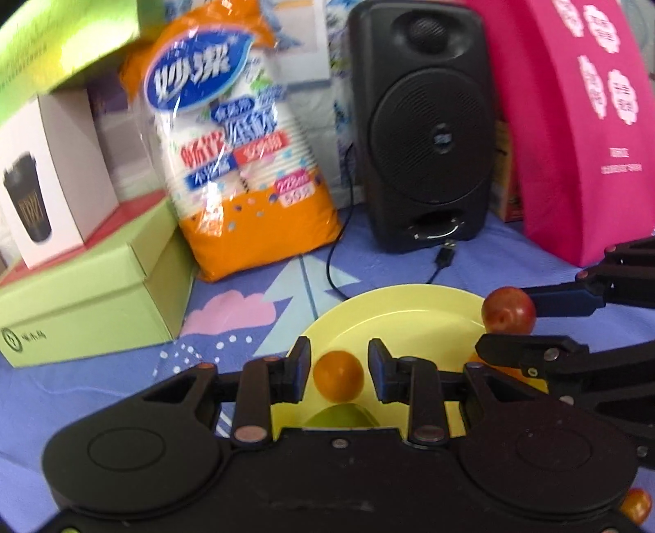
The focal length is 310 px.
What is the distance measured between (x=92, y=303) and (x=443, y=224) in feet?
1.056

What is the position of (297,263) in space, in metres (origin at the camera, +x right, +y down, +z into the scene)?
(-0.039, -0.007, 0.289)

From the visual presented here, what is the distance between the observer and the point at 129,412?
5.6 centimetres

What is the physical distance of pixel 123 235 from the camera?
0.190 metres

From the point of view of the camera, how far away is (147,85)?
0.180 m

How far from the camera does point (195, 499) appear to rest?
0.038m

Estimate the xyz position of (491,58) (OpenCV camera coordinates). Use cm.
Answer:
(15.0, -20.8, 21.7)

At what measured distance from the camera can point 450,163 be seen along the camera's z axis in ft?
0.765

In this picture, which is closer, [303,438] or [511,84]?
[303,438]

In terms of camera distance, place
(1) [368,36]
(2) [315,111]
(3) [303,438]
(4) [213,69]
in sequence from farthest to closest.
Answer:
(2) [315,111] > (4) [213,69] > (1) [368,36] > (3) [303,438]

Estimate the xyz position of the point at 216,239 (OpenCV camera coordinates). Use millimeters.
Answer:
(-106, -27, 251)

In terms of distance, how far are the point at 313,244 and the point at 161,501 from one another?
0.259 m

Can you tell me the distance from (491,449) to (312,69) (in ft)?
1.125

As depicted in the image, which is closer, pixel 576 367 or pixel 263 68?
pixel 576 367

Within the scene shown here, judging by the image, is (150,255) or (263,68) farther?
(263,68)

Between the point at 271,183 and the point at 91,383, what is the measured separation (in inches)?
9.67

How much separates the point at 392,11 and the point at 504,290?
20.8 cm

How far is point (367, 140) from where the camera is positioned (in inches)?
8.78

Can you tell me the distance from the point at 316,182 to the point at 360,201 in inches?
4.66

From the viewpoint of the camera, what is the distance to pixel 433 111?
0.678ft

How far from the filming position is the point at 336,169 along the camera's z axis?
1.175ft

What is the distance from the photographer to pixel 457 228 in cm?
28.2

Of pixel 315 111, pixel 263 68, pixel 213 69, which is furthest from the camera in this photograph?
pixel 315 111
